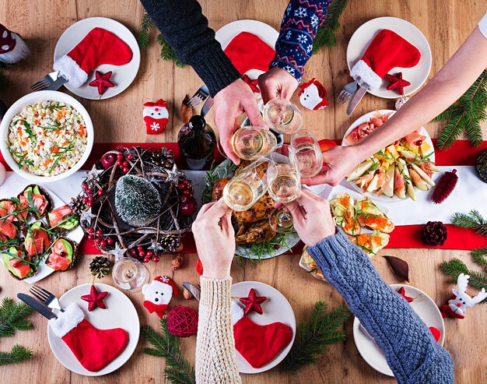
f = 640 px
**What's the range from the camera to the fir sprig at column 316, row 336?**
Looks like 144.9 cm.

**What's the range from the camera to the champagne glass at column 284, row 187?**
Looks like 125.1 cm.

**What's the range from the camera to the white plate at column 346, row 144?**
Looks like 146.8 cm.

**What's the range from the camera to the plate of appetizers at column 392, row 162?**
Looks like 144.0 cm.

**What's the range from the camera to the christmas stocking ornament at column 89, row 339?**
Looks like 144.0 cm.

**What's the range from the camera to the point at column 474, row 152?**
Looks like 149.8 cm.

